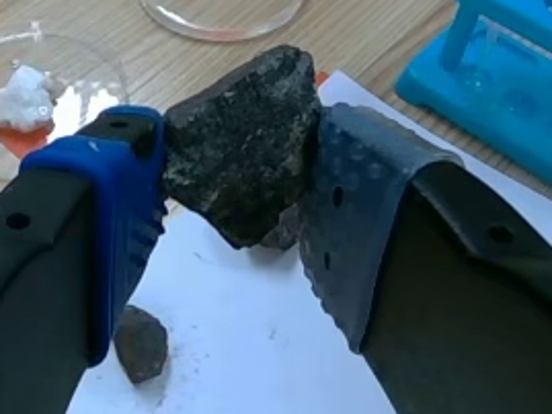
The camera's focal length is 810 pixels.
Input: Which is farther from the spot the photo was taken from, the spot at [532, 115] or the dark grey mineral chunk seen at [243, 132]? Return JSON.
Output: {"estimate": "spot at [532, 115]"}
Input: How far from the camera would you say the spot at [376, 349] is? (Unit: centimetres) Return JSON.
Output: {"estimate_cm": 13.0}
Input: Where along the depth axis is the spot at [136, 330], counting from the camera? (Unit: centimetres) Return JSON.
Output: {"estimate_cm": 29.3}
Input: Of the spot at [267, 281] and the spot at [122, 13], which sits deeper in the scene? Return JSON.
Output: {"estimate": "spot at [122, 13]"}
